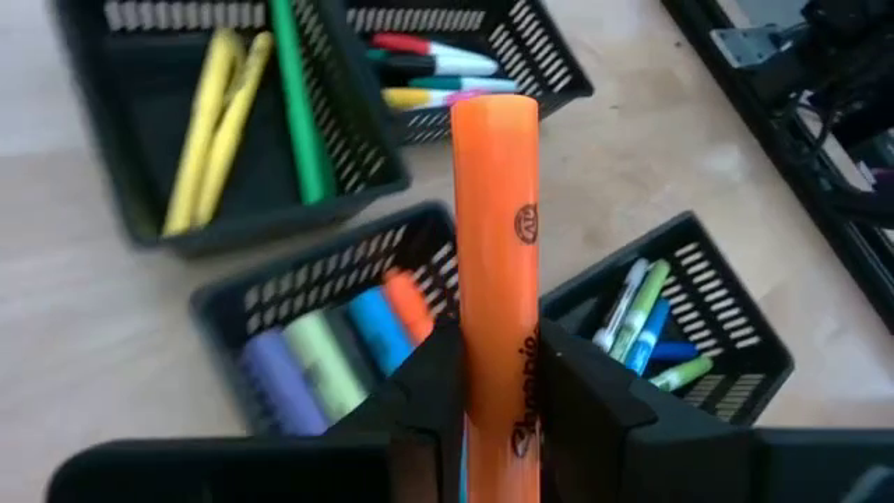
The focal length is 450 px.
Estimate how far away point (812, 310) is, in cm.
39.3
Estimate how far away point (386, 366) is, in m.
0.202
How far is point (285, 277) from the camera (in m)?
0.172
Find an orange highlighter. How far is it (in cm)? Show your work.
Position in the image: (495, 119)
Edges: (460, 299), (537, 298)
Size in the image = sqrt((537 - 460)**2 + (299 - 298)**2) = 77 px
Actual size ~ 1.5 cm
Distance = focal length * actual size / size in the image = 450 * 1.5 / 77 = 8.8 cm
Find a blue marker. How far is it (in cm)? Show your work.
Position in the image: (380, 327)
Edges: (364, 340), (399, 320)
Size in the image = sqrt((399 - 364)**2 + (340 - 320)**2) = 40 px
Actual size ~ 1.8 cm
Distance = focal length * actual size / size in the image = 450 * 1.8 / 40 = 20.2 cm
